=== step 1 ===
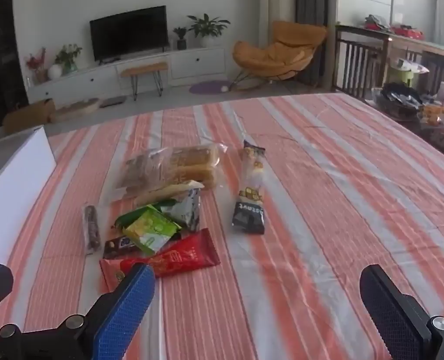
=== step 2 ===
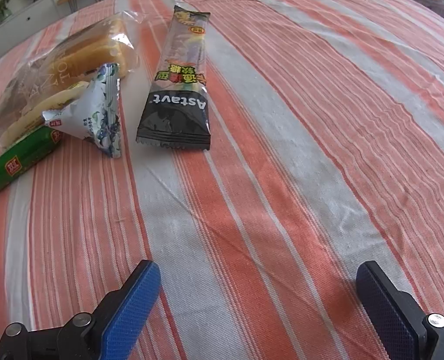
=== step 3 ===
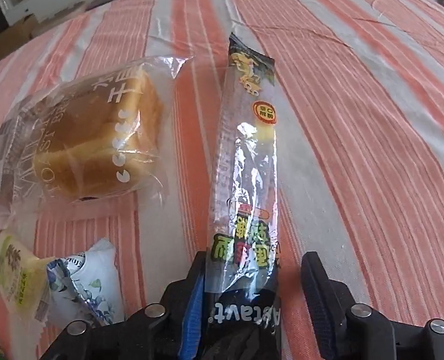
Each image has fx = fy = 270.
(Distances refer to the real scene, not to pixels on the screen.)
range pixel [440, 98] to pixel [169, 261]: 24.4 centimetres
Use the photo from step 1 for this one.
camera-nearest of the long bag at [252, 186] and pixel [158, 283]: Pixel [158, 283]
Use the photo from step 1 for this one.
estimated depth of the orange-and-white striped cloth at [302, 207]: 36.3 centimetres
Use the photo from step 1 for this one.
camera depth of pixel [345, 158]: 46.3 centimetres
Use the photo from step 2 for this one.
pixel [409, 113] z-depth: 15.7 centimetres
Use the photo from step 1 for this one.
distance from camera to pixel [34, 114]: 234.5 centimetres
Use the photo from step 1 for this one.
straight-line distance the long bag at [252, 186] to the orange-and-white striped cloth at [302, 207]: 7.9 centimetres
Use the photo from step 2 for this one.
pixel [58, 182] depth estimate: 16.2 centimetres
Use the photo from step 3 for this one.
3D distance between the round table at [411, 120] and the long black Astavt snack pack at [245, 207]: 14.5 centimetres
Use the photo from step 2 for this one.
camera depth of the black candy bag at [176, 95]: 16.8 centimetres
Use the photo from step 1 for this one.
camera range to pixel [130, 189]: 40.1 centimetres
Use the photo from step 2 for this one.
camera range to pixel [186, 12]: 25.3 centimetres
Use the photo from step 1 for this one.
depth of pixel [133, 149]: 55.4 centimetres
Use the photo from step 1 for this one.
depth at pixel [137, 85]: 269.3 centimetres
